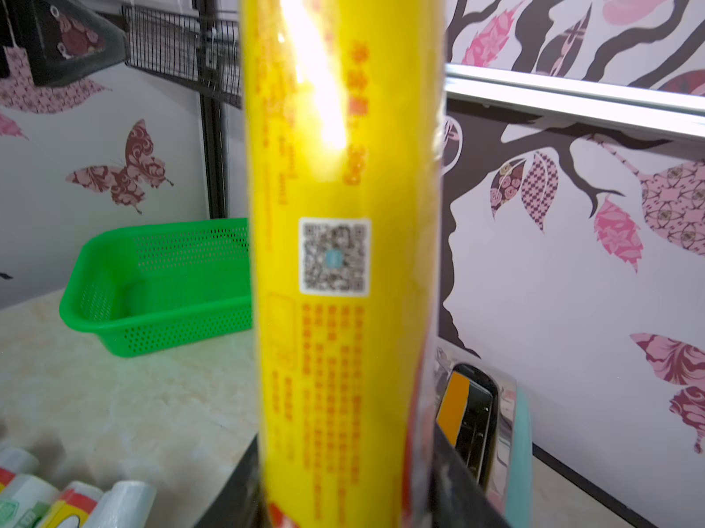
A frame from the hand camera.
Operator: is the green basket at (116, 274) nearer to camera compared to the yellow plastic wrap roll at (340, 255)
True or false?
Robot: false
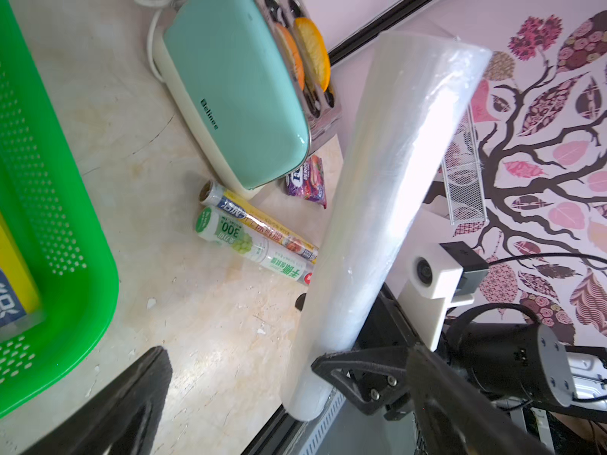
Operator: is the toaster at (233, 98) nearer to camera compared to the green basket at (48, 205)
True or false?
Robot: false
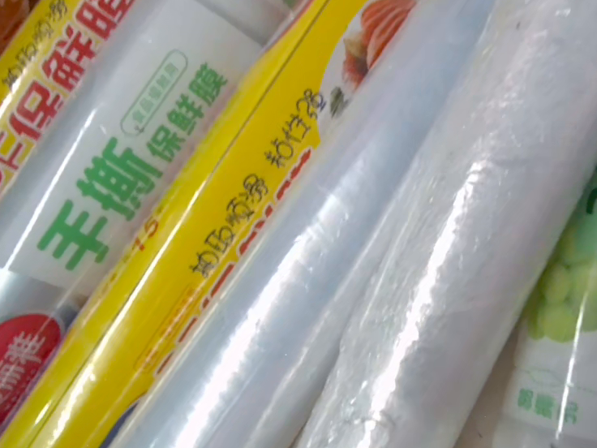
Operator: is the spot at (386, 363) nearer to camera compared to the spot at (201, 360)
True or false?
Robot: true
